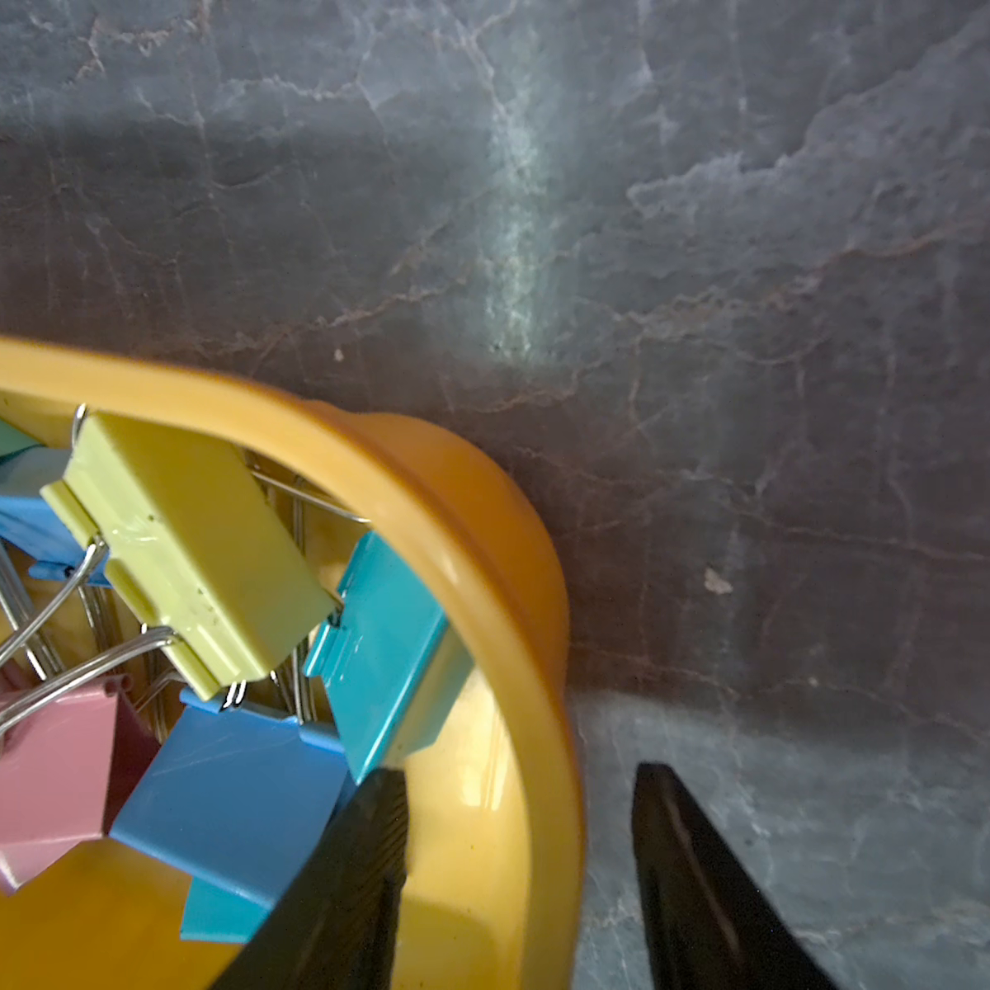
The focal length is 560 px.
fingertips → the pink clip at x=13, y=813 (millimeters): 121
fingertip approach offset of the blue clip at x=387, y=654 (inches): 0.8
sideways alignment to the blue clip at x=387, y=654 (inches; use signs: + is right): -1.0
